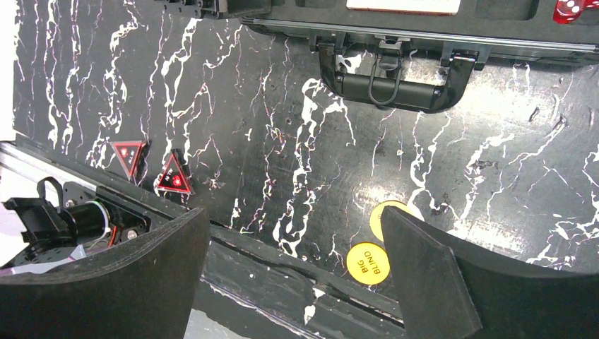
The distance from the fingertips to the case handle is 205mm.
